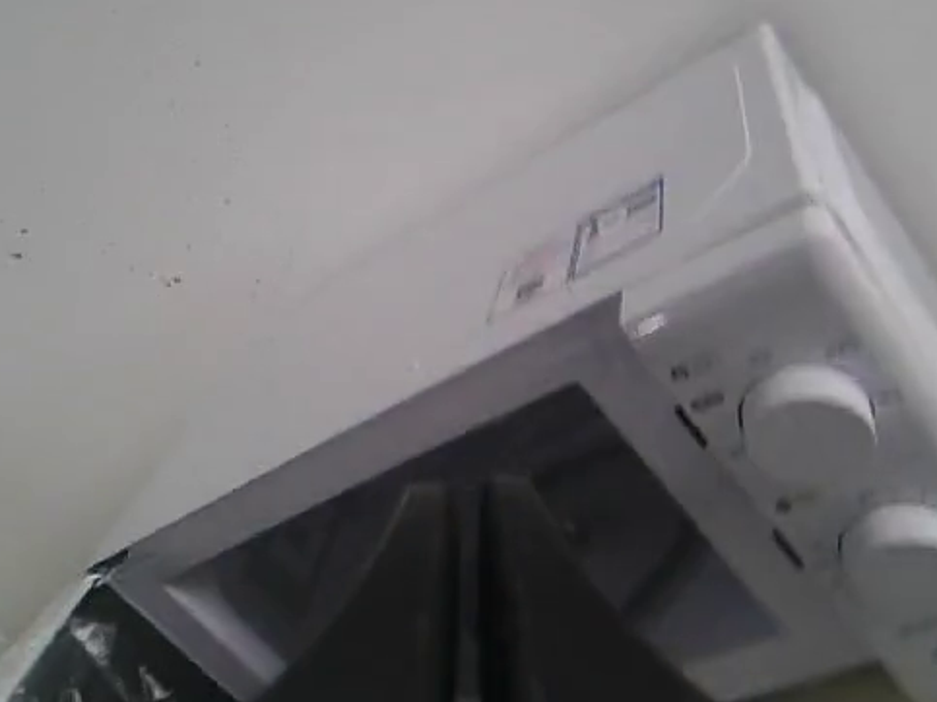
From the wrist camera view, how far is the microwave located at (x=683, y=324) from the fingertips?
Options: 0.40 metres | 0.69 metres | 1.18 metres | 0.23 metres

0.23 metres

